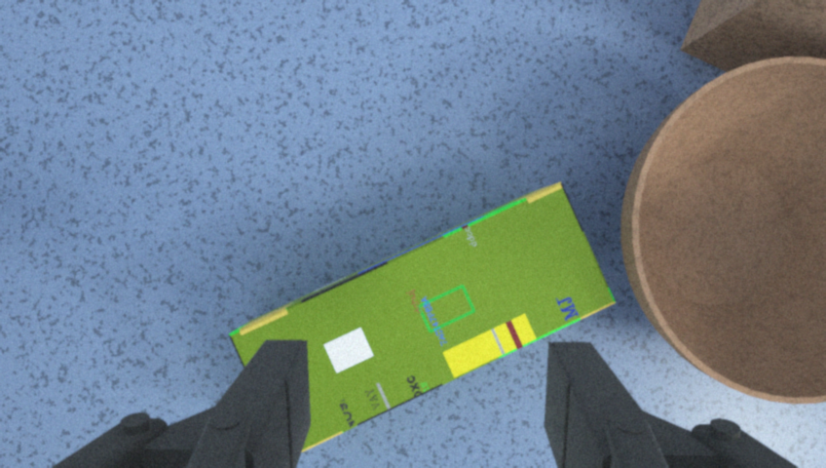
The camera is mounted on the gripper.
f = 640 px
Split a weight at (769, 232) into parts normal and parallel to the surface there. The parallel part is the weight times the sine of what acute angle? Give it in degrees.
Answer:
0°
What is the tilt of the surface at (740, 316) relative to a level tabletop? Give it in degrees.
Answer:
46°
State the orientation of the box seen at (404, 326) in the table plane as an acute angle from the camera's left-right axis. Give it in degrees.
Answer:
25°
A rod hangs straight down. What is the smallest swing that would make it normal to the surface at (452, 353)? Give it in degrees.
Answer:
0°
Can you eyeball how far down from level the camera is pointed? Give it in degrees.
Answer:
86°
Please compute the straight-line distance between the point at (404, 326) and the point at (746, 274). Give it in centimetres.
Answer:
15 cm
